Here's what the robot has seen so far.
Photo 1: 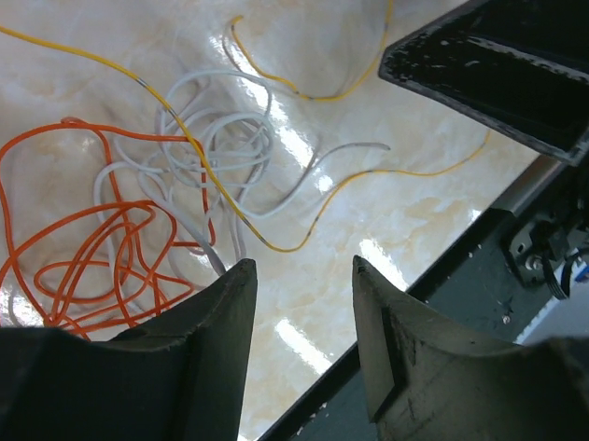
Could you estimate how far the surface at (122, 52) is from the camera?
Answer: 15.5 centimetres.
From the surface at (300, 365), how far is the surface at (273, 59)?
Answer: The distance is about 18.5 centimetres.
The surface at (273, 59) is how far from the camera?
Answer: Around 18.1 centimetres.
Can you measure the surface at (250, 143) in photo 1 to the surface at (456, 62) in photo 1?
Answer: That's roughly 10.1 centimetres.
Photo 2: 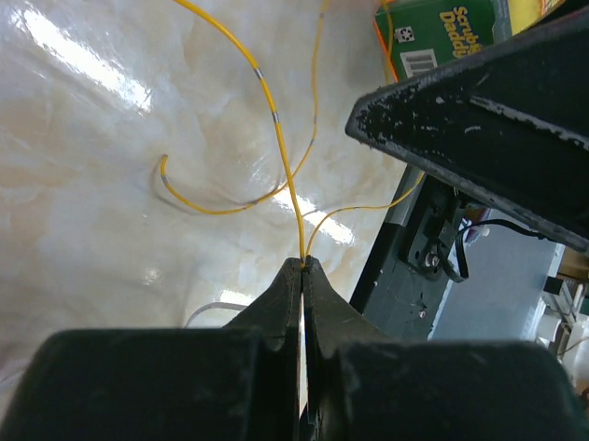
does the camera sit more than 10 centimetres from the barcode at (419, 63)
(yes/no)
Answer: Yes.
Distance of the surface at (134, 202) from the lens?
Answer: Approximately 14.5 centimetres.
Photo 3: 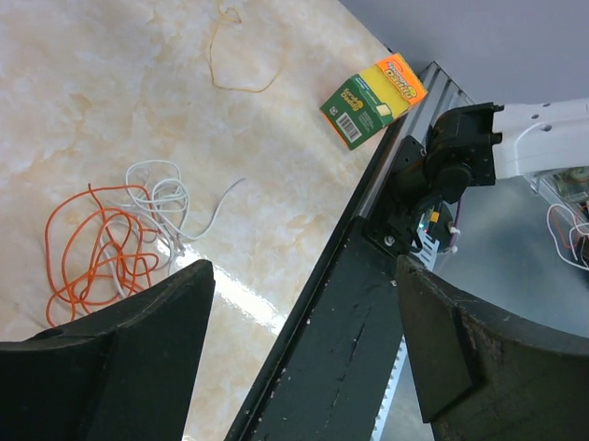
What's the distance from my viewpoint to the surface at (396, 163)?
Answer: 50.3 centimetres or so.
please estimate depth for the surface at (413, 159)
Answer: Estimated at 52.3 centimetres.
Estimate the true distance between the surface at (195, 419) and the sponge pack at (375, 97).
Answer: About 38.3 centimetres apart.
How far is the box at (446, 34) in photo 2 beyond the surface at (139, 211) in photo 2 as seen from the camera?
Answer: About 5.4 centimetres.
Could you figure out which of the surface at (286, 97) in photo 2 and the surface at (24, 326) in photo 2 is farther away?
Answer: The surface at (286, 97) in photo 2, I'd say.
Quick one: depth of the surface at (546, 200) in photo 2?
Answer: Somewhere near 9.9 centimetres.
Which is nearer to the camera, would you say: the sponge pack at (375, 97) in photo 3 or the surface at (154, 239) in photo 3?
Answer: The surface at (154, 239) in photo 3.
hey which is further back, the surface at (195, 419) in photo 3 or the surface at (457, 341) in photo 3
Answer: The surface at (195, 419) in photo 3 is the farther one.
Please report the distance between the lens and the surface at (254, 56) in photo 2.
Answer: 16.9 centimetres or so.
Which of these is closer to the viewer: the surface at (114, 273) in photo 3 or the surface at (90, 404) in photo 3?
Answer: It's the surface at (90, 404) in photo 3.
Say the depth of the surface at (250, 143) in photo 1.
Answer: Roughly 18.7 centimetres.
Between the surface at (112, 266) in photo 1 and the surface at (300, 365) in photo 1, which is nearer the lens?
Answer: The surface at (112, 266) in photo 1 is the nearer one.
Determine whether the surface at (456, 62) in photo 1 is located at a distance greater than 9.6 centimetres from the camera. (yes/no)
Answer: Yes.
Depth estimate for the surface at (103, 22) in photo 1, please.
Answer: About 15.0 centimetres.
